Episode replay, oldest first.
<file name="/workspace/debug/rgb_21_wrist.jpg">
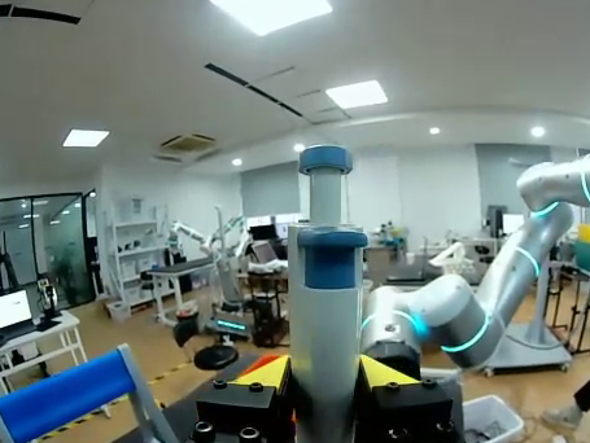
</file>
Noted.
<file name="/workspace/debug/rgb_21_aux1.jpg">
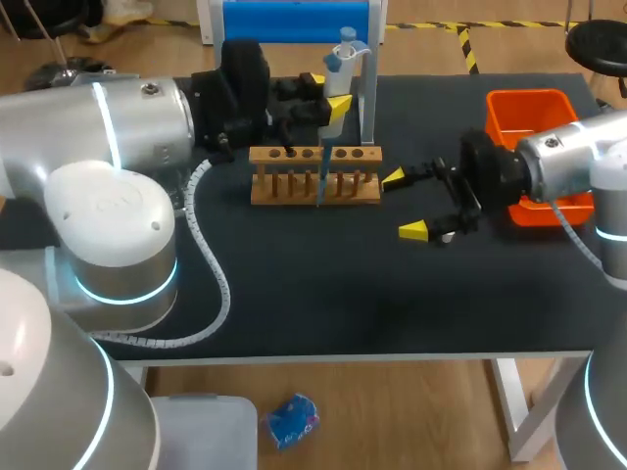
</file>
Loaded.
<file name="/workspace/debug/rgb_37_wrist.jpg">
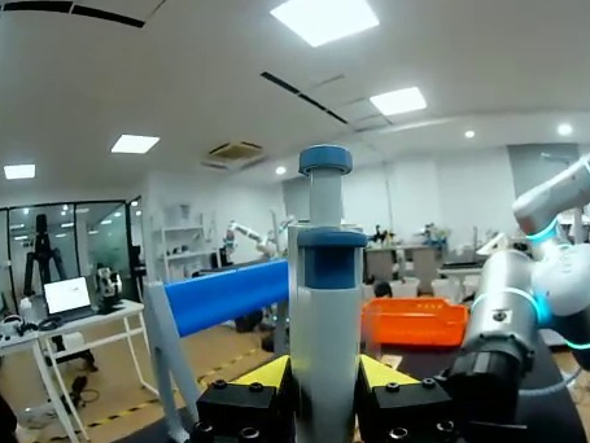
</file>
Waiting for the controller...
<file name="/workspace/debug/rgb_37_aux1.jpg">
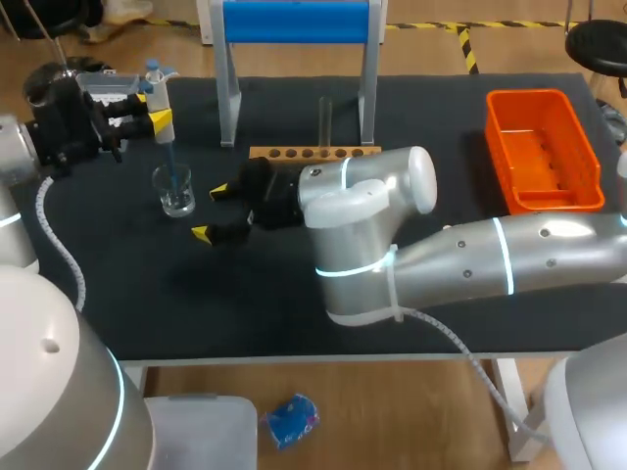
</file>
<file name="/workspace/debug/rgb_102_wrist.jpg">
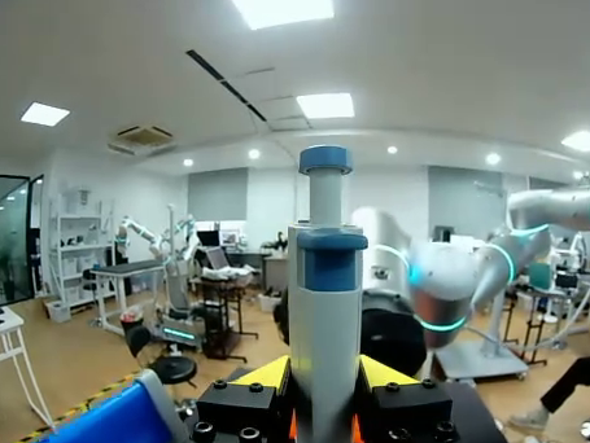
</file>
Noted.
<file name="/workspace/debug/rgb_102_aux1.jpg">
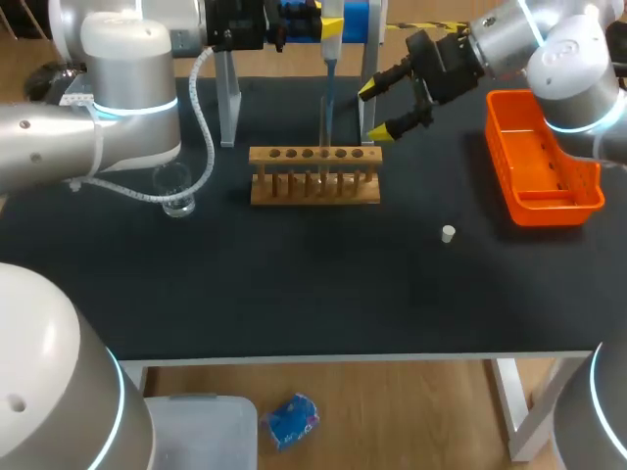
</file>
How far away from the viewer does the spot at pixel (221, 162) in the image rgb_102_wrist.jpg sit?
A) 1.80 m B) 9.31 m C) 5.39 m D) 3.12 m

C)

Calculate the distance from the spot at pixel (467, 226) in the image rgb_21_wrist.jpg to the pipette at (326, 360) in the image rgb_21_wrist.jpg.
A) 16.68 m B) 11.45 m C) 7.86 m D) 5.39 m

D)

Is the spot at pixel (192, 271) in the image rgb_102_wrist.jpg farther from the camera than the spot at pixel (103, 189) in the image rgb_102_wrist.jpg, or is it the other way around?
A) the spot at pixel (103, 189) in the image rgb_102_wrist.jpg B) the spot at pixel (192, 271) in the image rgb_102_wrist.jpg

A)

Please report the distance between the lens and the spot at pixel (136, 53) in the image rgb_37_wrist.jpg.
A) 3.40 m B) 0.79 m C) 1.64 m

C)

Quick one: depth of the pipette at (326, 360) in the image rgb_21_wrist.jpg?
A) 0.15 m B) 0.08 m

B)

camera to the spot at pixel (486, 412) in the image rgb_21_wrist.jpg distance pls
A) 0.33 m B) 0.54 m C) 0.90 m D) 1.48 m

C)

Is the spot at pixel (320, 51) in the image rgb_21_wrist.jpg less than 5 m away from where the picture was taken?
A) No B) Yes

B)

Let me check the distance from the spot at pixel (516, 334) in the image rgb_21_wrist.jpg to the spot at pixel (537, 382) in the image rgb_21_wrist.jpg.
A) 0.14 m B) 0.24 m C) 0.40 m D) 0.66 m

D)

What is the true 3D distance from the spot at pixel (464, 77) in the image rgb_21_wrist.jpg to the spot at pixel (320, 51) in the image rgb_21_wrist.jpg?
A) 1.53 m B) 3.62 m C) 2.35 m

A)

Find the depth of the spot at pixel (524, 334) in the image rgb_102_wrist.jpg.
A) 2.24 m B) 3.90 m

A)

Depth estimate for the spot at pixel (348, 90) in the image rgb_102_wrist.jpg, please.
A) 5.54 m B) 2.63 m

B)

